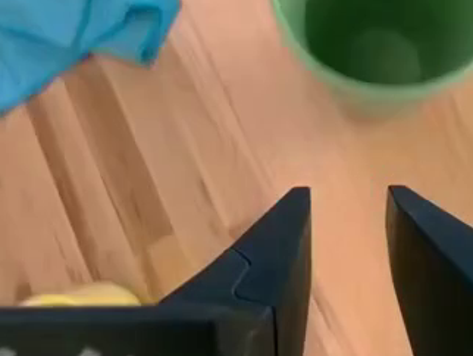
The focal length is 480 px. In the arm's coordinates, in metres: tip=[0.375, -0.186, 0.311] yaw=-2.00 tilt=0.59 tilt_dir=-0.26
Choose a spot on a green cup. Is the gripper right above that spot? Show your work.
Green cup: at (395, 43)
Going straight down, the gripper lands at: (362, 223)
Gap right in the image ≈ 0.025 m
Gap up in the image ≈ 0.109 m
Image right, in the arm's axes = (cos(yaw), sin(yaw)) = (cos(-2.00), sin(-2.00)) = (-0.416, -0.909)
Image up, in the arm's axes = (-sin(yaw), cos(yaw)) = (0.909, -0.416)
Move = gap right × image right + gap up × image up = 0.025 × (-0.416, -0.909) + 0.109 × (0.909, -0.416) = (0.089, -0.068) m
Target = tip + move = (0.375, -0.186) + (0.089, -0.068) = (0.464, -0.254) m
Distance to move = √(0.089² + (-0.068)²) = 0.112 m
Lined up (within 0.02 m)? 0.112 ≥ 0.02, so no
